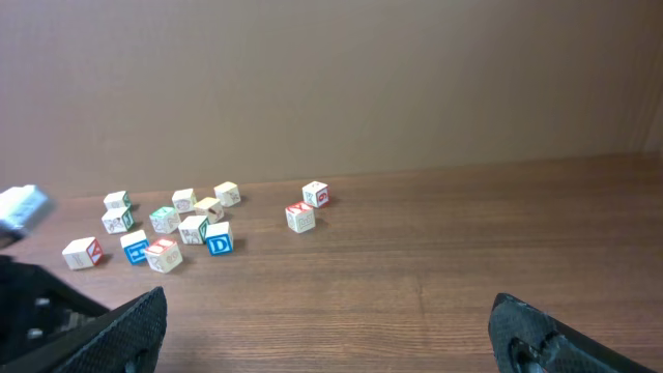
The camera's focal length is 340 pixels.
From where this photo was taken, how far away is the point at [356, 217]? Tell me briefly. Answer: From the lens, the point at [356, 217] is about 49 centimeters away.
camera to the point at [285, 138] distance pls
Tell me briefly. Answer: In camera coordinates, the point at [285, 138] has a depth of 61 centimeters.
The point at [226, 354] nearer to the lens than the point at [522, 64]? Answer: yes
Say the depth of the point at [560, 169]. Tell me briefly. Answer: The point at [560, 169] sits 56 centimeters from the camera.
